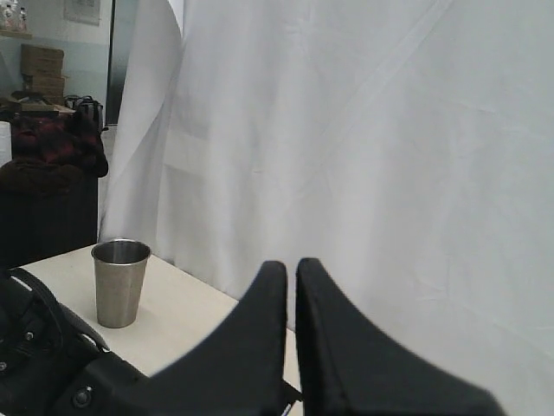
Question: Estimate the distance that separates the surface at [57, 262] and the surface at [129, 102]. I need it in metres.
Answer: ~0.351 metres.

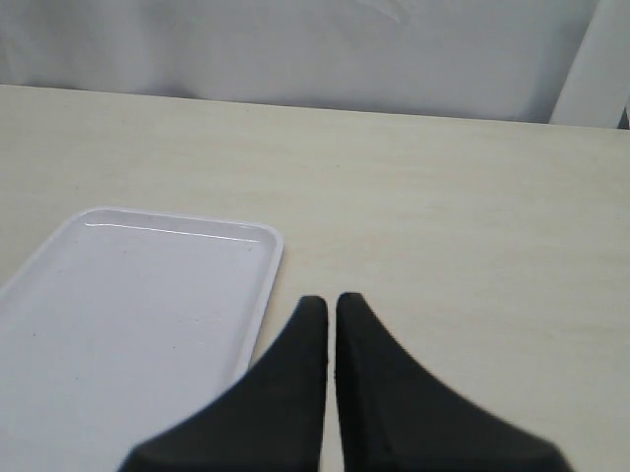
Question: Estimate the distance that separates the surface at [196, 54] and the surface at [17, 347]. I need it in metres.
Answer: ~0.451 metres.

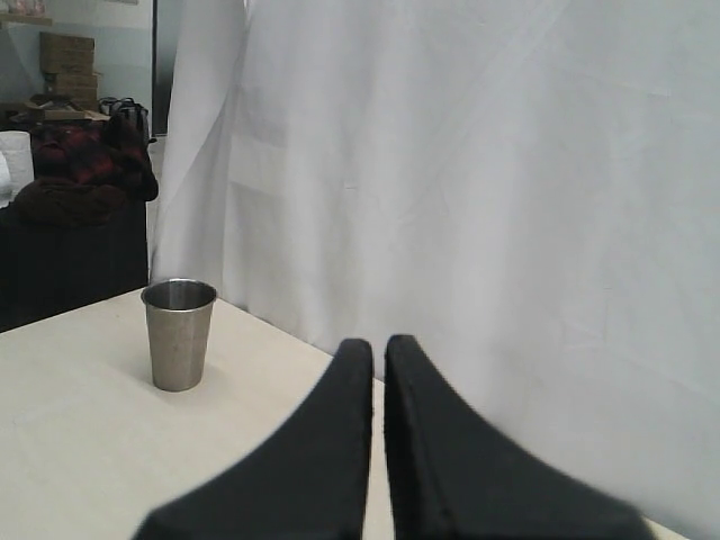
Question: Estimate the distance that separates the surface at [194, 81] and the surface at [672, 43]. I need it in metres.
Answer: ~0.630 metres.

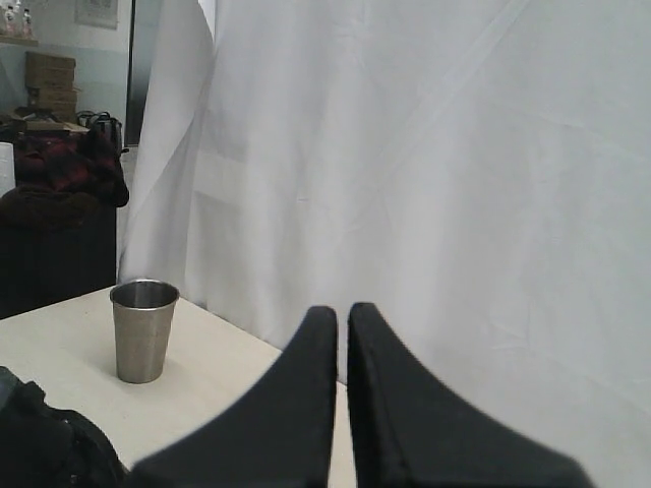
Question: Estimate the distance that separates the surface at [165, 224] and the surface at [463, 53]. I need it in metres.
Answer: ~0.608 metres.

